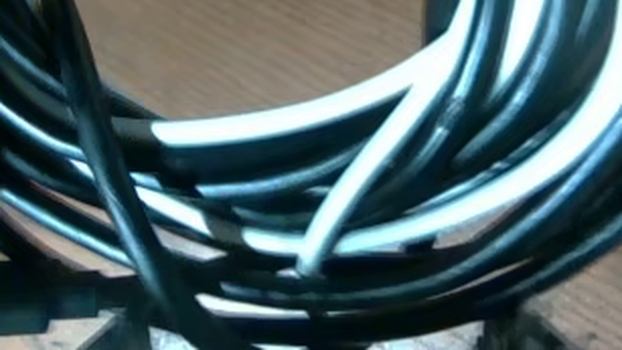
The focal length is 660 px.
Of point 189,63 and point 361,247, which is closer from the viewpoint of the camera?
point 361,247

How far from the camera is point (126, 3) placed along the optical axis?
27.5 centimetres

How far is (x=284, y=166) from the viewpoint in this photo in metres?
0.092

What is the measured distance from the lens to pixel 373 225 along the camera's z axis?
0.091 metres

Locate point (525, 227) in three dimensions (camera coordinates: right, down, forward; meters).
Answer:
(0.027, 0.007, 0.085)

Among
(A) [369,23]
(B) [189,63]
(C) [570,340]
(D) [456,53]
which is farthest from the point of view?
(B) [189,63]

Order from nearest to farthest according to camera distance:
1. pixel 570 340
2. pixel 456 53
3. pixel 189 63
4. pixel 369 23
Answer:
pixel 456 53, pixel 570 340, pixel 369 23, pixel 189 63

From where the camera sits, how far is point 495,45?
0.080m

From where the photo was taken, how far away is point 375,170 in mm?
86

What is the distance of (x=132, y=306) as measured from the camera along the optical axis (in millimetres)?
94

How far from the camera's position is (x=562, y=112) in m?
0.082

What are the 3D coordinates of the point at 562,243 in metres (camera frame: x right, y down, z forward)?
(0.033, 0.009, 0.087)

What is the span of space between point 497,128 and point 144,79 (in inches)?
8.28

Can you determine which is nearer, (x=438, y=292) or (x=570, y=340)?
(x=438, y=292)

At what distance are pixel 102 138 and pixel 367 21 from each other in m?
0.172

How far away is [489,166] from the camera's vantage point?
8.6 centimetres

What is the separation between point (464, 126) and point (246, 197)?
31 mm

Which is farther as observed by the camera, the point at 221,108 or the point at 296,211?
the point at 221,108

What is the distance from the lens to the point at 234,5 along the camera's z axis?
25.9cm

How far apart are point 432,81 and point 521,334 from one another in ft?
0.107

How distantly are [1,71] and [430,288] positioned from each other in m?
0.067

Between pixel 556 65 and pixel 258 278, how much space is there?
4.8 cm

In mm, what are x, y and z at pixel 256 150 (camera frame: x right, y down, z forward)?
(-8, -3, 91)
